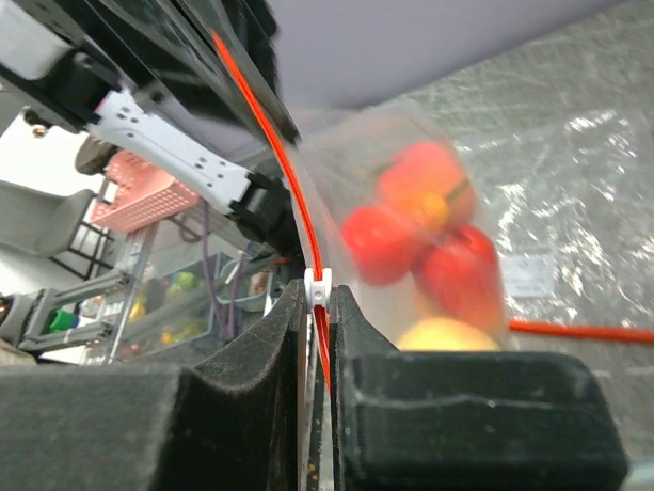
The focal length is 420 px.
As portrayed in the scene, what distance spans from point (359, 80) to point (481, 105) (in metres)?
0.24

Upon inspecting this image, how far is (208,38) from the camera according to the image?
0.477 ft

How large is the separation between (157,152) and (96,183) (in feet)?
8.43

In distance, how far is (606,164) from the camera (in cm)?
47.7

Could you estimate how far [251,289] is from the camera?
708 millimetres

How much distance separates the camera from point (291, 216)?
628 mm

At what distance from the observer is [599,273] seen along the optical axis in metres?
0.43

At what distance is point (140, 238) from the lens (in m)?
1.00

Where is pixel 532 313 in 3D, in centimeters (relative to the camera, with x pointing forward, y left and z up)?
(44.5, -22.3, -7.3)

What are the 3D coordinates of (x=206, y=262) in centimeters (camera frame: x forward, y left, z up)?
(82.8, 23.5, -3.2)

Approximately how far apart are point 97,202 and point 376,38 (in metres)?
0.76

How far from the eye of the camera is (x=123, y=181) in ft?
3.43

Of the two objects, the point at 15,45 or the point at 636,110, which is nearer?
the point at 15,45

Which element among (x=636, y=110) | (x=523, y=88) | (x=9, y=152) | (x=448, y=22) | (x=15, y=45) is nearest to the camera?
(x=15, y=45)

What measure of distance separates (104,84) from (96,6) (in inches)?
14.71

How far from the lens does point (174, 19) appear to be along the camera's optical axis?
5.71 inches

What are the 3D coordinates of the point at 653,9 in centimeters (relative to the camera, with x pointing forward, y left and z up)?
(53.9, -43.6, 31.6)

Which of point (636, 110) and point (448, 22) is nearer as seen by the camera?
point (636, 110)

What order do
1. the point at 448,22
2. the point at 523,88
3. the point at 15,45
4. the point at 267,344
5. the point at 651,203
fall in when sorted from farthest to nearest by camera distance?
the point at 448,22, the point at 523,88, the point at 651,203, the point at 15,45, the point at 267,344

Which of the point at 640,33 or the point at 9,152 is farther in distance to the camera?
the point at 9,152

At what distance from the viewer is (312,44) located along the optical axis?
709 mm

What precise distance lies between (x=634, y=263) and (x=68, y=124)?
632 millimetres

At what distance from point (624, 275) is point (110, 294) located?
3.143 feet
